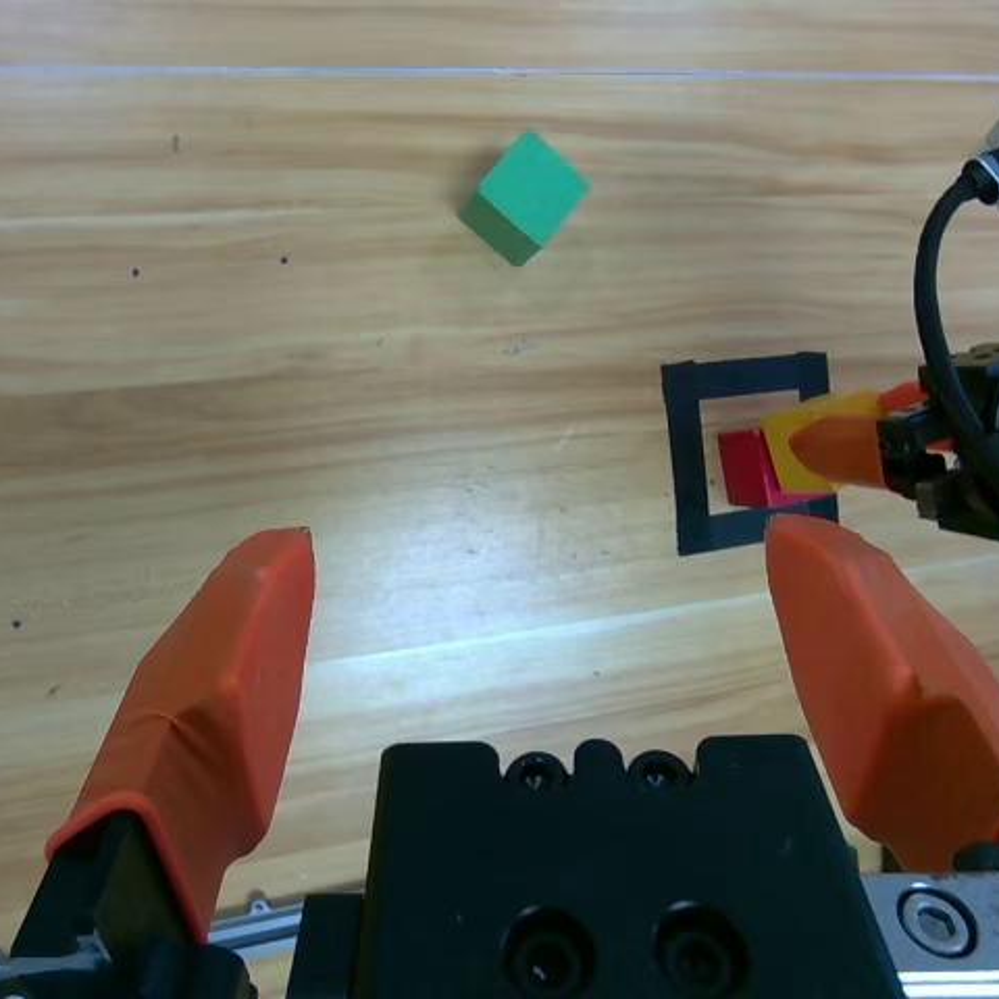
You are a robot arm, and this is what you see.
1. Is the teal-green cube at 529,194 narrow enough to fit between the fingers when they open to 10 centimeters? Answer in JSON.
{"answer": true}
2. In the photo, compared with the teal-green cube at 529,194, is the tape rectangle down or up? Answer in JSON.
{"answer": "down"}
3. Does the yellow cube at 783,450 have to shift right or left so it's in the horizontal middle of the photo? Answer in JSON.
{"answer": "left"}
